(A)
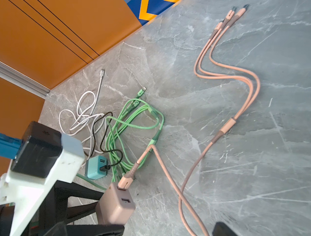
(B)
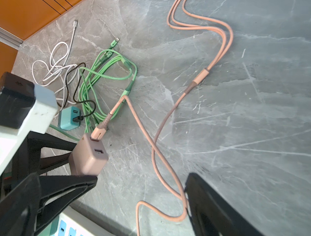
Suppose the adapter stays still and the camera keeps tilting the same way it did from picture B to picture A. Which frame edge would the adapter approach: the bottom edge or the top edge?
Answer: the bottom edge
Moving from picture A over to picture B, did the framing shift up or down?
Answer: down
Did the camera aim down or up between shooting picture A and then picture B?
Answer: down
